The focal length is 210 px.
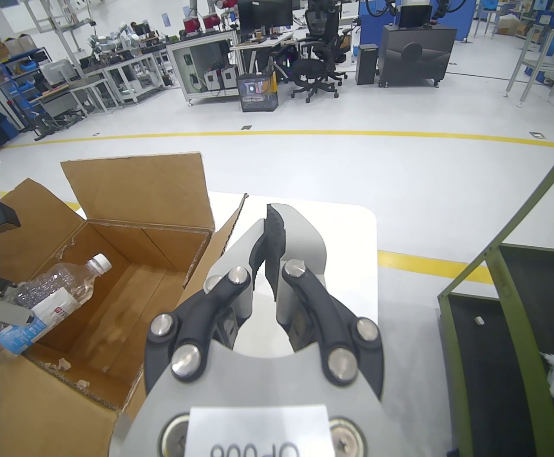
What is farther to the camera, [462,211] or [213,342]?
[462,211]

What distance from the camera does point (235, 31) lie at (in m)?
2.666

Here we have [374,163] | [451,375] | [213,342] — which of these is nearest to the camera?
[213,342]

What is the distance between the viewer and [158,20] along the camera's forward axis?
4.416 meters

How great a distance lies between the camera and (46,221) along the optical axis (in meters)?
0.361

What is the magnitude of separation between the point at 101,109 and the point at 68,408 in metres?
5.791

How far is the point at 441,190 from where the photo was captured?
1.390m

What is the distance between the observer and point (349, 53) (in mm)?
3835

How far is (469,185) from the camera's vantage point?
1.389 meters

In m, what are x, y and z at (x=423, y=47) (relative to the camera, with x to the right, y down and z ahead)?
(2.055, -2.277, 2.402)

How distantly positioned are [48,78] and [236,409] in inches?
238.22

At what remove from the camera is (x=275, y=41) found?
2589 millimetres

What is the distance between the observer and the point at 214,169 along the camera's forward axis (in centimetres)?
196.5

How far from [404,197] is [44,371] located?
5.680ft

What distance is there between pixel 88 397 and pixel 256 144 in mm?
2231

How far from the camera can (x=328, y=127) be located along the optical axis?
7.302ft

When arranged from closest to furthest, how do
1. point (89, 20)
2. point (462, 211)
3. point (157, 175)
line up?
point (157, 175) → point (462, 211) → point (89, 20)

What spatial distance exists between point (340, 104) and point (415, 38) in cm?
127.1

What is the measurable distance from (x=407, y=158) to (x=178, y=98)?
13.713 feet

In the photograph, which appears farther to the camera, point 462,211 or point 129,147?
point 129,147

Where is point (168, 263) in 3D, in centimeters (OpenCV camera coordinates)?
(-22.1, 9.1, 46.9)

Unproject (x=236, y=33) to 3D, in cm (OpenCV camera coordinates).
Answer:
(-40.2, -258.4, 268.3)

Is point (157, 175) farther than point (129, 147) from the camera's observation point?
No
